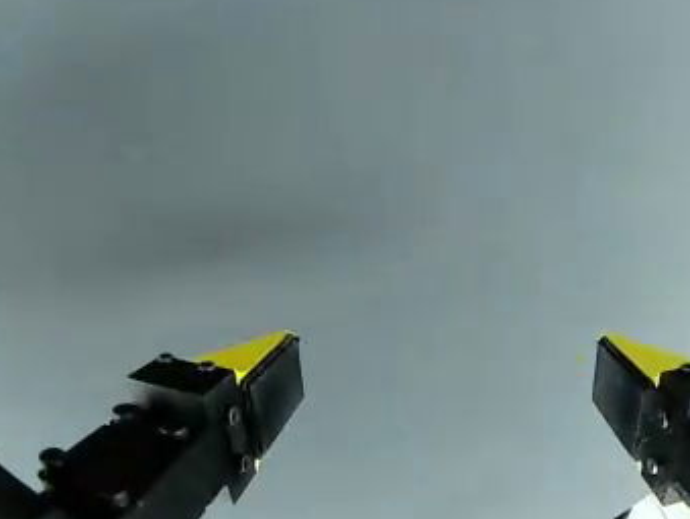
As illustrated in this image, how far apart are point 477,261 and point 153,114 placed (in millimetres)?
198

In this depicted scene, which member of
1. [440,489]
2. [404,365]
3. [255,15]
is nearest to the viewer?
[255,15]

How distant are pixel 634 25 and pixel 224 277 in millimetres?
305

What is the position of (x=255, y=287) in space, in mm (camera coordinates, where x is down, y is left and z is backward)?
(16, 49, -234)

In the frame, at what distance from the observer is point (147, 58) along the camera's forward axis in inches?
7.41

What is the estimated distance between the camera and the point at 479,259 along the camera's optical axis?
24.5 centimetres

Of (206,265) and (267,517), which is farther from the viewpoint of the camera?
(267,517)

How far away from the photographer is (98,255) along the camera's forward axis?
0.217 metres

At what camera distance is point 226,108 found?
0.663ft

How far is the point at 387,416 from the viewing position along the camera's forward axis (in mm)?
273

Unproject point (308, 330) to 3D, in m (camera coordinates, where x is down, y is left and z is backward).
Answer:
(0.041, 0.022, -0.246)

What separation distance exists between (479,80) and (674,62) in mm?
169

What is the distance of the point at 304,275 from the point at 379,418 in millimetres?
111

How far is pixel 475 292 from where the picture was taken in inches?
9.92

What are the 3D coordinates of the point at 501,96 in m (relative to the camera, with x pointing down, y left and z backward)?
(-0.090, -0.085, -0.216)

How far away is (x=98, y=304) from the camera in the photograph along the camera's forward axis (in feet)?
0.740

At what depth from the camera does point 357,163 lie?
0.719 feet

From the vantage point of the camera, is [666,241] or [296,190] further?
[666,241]

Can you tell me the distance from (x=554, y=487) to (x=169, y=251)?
37.5 cm

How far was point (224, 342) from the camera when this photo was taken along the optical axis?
243mm

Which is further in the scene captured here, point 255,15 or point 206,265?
point 206,265

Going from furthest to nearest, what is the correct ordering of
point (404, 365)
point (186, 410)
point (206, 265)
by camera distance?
point (404, 365) → point (206, 265) → point (186, 410)

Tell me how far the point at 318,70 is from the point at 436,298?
0.471ft
